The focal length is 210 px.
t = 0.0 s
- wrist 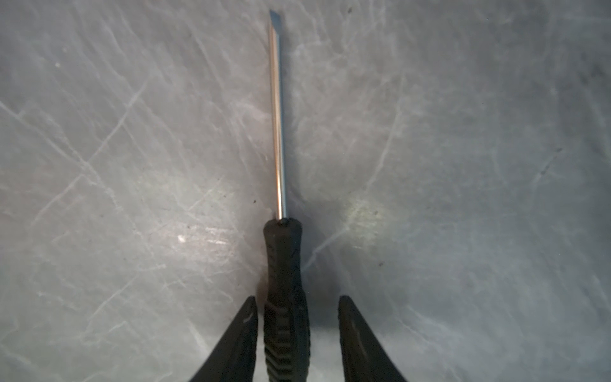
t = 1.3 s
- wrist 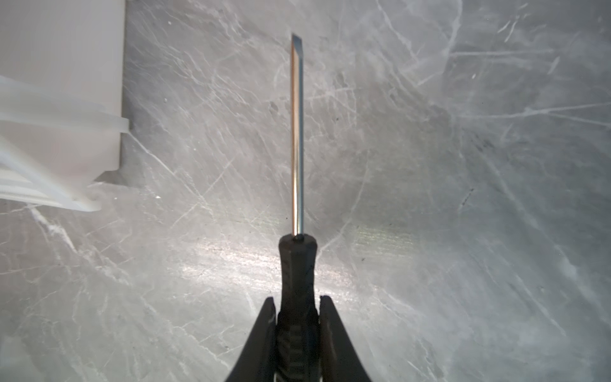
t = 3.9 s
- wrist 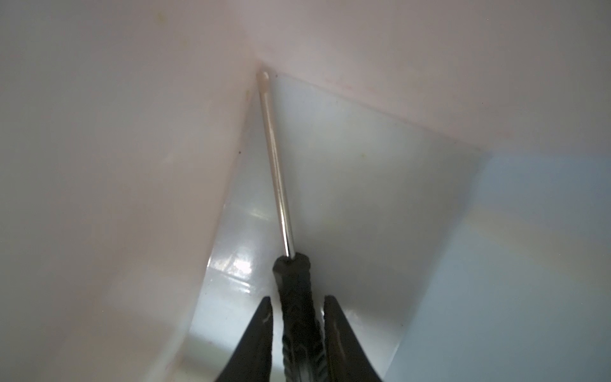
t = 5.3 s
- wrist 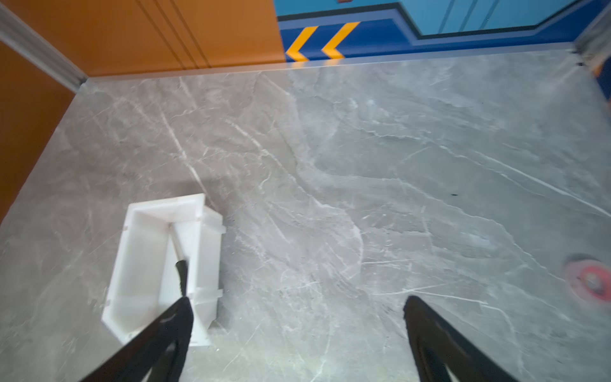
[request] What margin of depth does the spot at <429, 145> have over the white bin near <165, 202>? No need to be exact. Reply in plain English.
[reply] Roughly 5 centimetres.
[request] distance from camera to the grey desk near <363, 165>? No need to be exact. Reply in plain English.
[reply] The depth is 37 centimetres.
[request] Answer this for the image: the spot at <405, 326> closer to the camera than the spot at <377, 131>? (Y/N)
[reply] Y
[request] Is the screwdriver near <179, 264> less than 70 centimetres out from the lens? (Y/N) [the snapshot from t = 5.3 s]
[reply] Y
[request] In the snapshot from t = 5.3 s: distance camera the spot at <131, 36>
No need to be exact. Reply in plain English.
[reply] The depth is 50 centimetres.
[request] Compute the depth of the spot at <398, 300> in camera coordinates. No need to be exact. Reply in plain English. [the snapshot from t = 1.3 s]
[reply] Roughly 16 centimetres from the viewpoint.
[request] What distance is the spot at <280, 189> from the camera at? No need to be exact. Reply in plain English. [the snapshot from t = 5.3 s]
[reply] I'd estimate 37 centimetres.
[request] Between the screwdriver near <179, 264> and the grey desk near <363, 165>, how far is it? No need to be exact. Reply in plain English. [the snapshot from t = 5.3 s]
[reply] They're about 33 centimetres apart.
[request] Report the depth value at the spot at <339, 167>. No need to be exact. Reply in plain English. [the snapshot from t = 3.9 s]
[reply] The camera is 9 centimetres from the spot at <339, 167>.
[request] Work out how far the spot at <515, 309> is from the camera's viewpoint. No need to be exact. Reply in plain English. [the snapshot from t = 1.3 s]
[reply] The camera is 15 centimetres from the spot at <515, 309>.
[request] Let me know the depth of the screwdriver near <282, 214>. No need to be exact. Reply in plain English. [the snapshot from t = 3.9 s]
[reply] The screwdriver near <282, 214> sits about 10 centimetres away.
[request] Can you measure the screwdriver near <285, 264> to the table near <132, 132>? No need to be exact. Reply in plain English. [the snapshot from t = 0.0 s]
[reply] 8 centimetres or so.
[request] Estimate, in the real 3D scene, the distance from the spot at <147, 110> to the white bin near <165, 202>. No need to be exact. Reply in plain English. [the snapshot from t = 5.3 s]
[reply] They're about 31 centimetres apart.
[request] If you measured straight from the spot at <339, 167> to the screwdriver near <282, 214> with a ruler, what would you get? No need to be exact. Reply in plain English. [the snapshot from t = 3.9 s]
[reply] Around 3 centimetres, point to point.
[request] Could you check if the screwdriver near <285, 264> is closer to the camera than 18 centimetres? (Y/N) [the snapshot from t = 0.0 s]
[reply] Y
